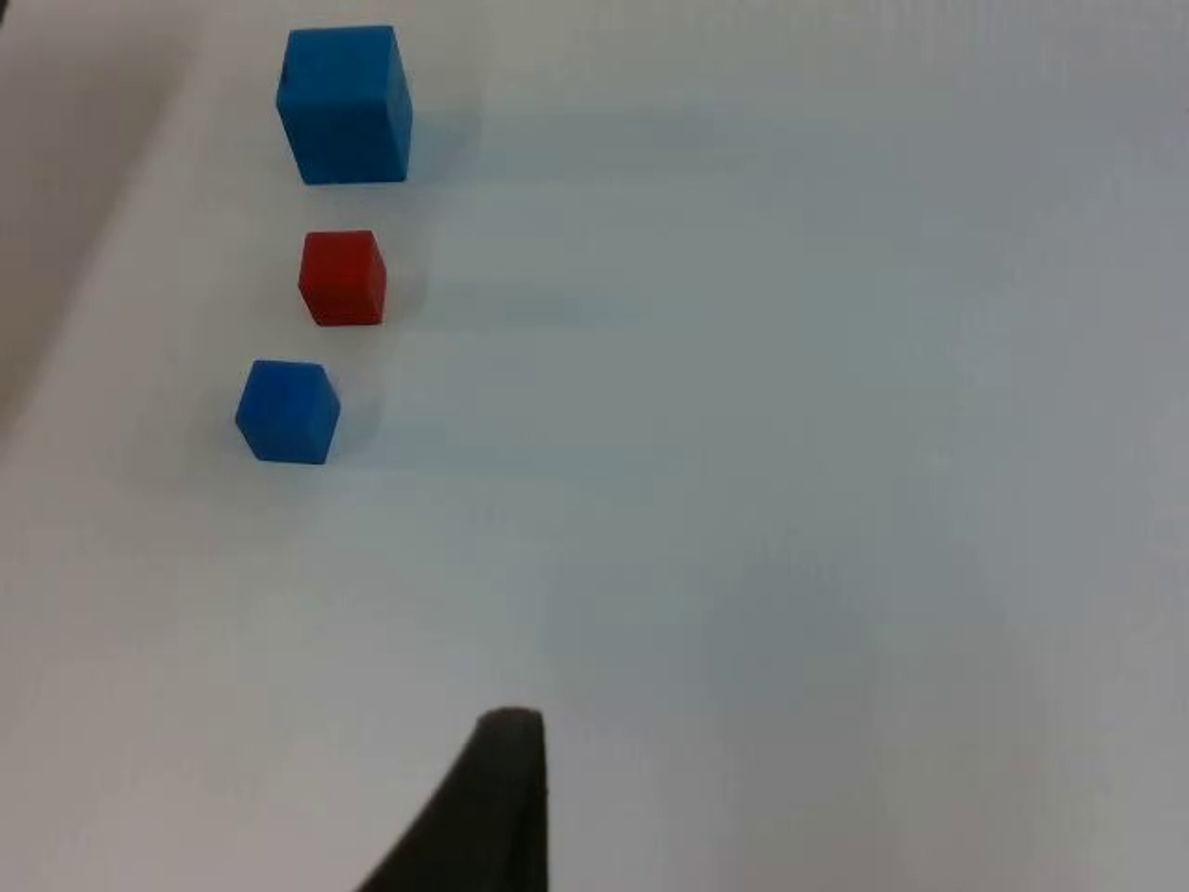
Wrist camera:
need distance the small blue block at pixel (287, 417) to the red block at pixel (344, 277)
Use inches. It comes to 2.9 inches.
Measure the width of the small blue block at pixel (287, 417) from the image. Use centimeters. My estimate is 4.2 centimeters.
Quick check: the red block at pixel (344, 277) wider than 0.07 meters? No
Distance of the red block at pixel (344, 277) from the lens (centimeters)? 47.8 centimeters from the camera.
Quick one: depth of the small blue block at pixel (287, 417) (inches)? The camera is 17.4 inches from the small blue block at pixel (287, 417).
